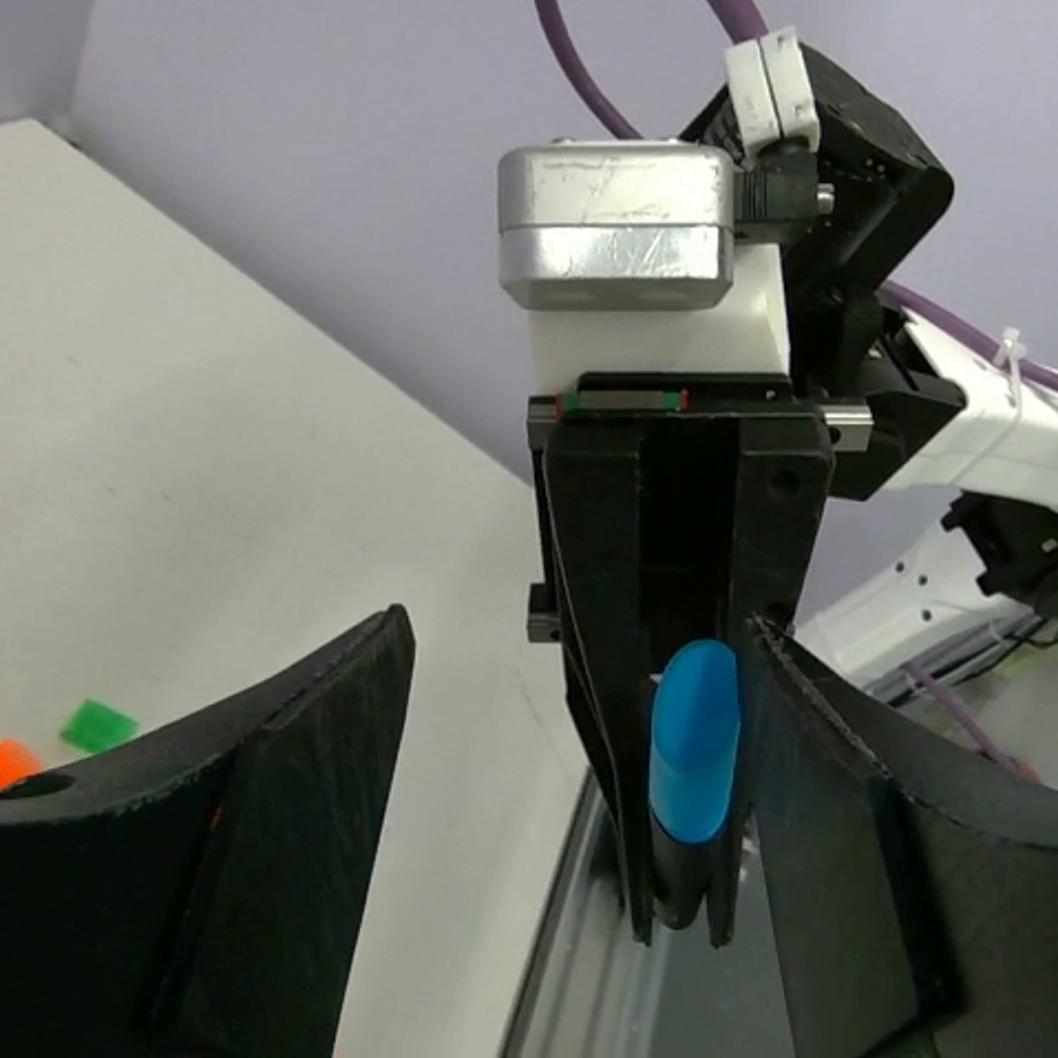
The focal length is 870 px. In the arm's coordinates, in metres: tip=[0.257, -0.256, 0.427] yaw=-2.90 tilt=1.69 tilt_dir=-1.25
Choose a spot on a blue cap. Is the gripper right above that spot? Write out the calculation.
Blue cap: at (694, 703)
Going straight down, the gripper lands: below the image
Error right in the image ≈ 0.025 m
Error up in the image ≈ -0.004 m
Image right, in the arm's axes = (cos(yaw), sin(yaw)) = (cos(-2.90), sin(-2.90)) = (-0.971, -0.239)
Image up, in the arm's axes = (-sin(yaw), cos(yaw)) = (0.239, -0.971)
Move = error right × image right + error up × image up = 0.025 × (-0.971, -0.239) + (-0.004) × (0.239, -0.971) = (-0.025, -0.002) m
Target = tip + move = (0.257, -0.256) + (-0.025, -0.002) = (0.232, -0.258) m
Distance to move = √((-0.025)² + (-0.002)²) = 0.025 m
Lined up (within 0.02 m)? 0.025 ≥ 0.02, so no
